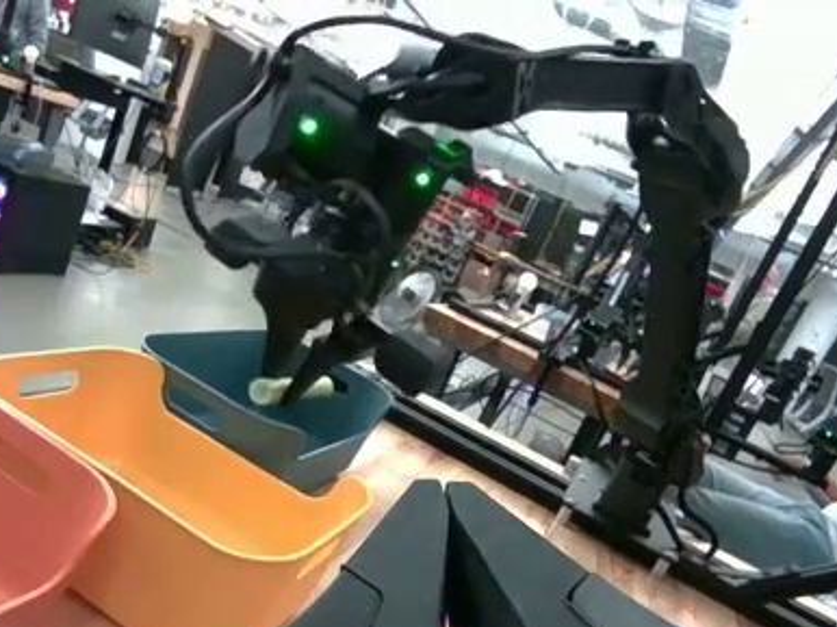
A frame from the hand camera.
(1) Judging by depth from the camera, is the teal bin seen at (300, 437) farther or closer than the orange bin seen at (202, 567)?
Solution: farther
(2) When the teal bin seen at (300, 437) is moved to the orange bin seen at (202, 567), is the motion up or down in the image?
Solution: down
(3) Should the gripper move right or left so that it ends up farther from the orange bin seen at (202, 567)?
Solution: right
(4) Which horizontal direction, as seen in the wrist camera image, should the teal bin seen at (300, 437) be moved so it's aligned with the gripper?
Solution: right
